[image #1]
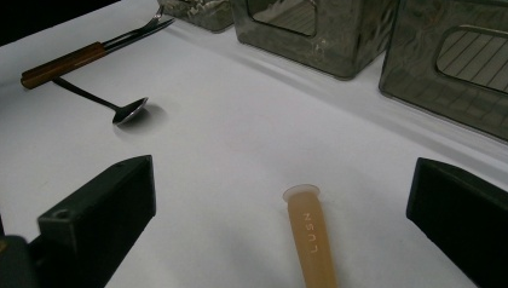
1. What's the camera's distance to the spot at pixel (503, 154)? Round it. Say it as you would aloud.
Six inches
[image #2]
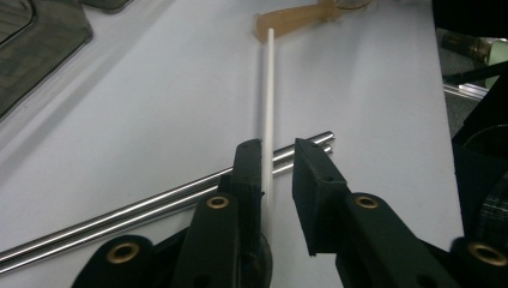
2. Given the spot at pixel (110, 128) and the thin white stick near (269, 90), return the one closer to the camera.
The spot at pixel (110, 128)
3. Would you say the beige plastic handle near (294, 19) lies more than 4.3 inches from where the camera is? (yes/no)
Yes
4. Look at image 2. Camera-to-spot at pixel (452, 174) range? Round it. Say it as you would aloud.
Six inches
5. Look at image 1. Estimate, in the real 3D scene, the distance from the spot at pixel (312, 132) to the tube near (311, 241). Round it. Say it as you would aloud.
Three inches
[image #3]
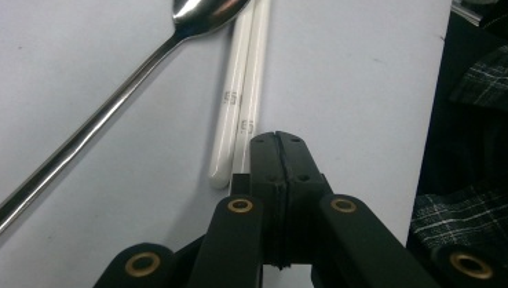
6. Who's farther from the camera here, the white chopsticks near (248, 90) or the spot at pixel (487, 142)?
The spot at pixel (487, 142)
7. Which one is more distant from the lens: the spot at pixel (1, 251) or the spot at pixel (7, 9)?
The spot at pixel (7, 9)
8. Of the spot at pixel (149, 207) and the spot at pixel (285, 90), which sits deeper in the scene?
The spot at pixel (285, 90)
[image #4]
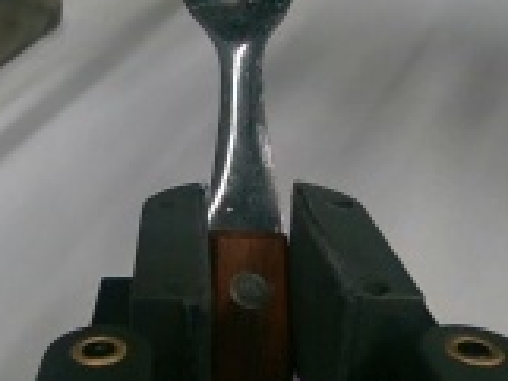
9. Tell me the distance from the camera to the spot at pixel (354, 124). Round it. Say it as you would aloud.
Ten inches
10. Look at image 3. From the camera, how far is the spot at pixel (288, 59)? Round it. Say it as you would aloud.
Five inches
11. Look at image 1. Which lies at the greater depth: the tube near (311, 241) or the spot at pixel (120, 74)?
The spot at pixel (120, 74)
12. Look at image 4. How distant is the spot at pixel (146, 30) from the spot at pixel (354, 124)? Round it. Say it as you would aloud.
Four inches
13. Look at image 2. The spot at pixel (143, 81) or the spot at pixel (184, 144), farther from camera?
The spot at pixel (143, 81)
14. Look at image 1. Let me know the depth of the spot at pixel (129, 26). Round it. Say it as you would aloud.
Sixteen inches
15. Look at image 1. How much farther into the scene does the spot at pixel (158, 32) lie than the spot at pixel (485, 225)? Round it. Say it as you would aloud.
Twelve inches
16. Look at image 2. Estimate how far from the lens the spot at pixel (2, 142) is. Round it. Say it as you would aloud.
Six inches
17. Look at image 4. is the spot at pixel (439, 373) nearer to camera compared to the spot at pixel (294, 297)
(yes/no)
Yes
